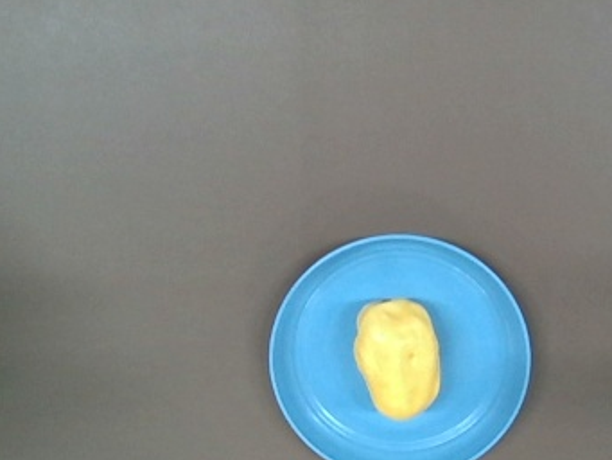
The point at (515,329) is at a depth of 51 centimetres.
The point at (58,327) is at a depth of 58 centimetres.
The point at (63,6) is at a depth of 53 centimetres.
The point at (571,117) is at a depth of 49 centimetres.
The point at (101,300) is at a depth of 57 centimetres.
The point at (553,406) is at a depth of 53 centimetres.
